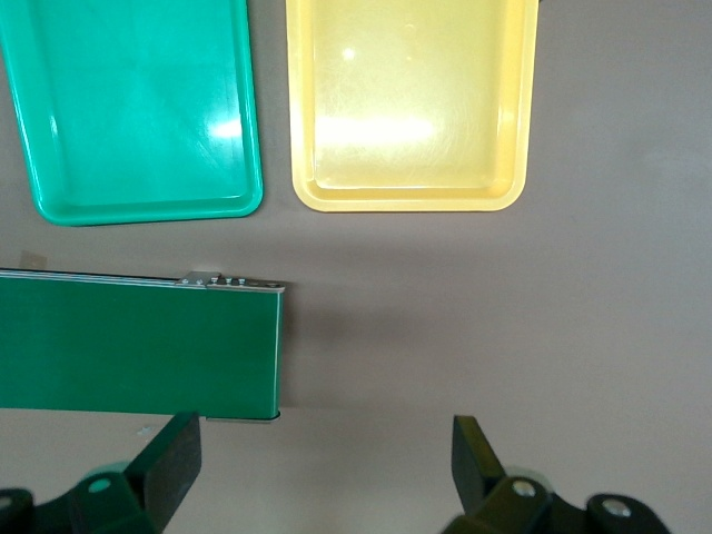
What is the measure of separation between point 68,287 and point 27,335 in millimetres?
72

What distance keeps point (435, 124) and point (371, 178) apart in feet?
0.318

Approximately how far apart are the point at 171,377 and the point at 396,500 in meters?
0.351

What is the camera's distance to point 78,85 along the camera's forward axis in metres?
0.473

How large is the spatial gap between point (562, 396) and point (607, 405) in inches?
2.66

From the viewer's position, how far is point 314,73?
0.479 metres

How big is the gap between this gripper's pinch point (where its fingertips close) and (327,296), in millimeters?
372

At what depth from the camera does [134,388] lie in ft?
1.552

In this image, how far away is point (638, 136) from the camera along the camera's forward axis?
51.1 centimetres

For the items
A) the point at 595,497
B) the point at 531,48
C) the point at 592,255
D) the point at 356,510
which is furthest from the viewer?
the point at 356,510

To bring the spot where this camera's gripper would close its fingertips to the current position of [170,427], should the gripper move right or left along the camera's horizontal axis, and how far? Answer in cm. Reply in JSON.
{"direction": "left", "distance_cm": 4.9}

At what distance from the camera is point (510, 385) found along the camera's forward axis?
0.569 m

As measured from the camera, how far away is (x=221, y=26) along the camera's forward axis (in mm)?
466

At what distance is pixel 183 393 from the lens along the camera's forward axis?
47.8 cm

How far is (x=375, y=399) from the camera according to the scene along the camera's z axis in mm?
565

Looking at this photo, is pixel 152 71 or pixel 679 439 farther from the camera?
pixel 679 439

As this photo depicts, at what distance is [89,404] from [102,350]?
0.214ft

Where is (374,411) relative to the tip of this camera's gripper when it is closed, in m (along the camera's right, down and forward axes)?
(0.031, 0.128, 0.404)

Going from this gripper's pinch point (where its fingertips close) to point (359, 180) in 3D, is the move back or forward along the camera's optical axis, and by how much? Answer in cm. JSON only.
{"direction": "forward", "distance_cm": 34.3}

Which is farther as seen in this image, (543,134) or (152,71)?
(543,134)

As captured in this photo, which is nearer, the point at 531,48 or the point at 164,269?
the point at 531,48

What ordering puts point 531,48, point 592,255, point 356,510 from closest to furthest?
1. point 531,48
2. point 592,255
3. point 356,510

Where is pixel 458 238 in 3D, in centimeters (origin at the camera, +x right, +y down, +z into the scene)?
(12.2, -3.7, 52.6)

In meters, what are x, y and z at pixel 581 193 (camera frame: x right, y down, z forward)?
(0.271, -0.093, 0.522)

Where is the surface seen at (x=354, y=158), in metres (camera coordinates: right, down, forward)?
(-0.005, -0.128, 0.502)

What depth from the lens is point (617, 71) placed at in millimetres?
495

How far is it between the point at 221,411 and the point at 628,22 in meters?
0.638
